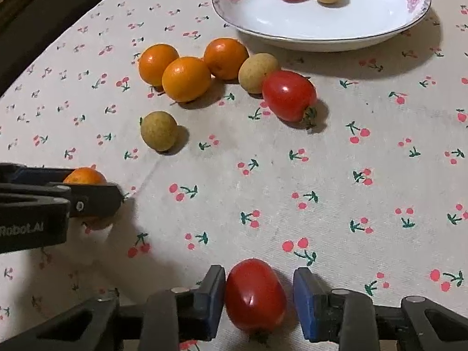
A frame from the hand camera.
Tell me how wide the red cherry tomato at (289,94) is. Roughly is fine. 4 cm.
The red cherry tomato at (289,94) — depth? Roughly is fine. 20 cm.
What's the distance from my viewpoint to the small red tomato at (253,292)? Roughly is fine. 13 cm.
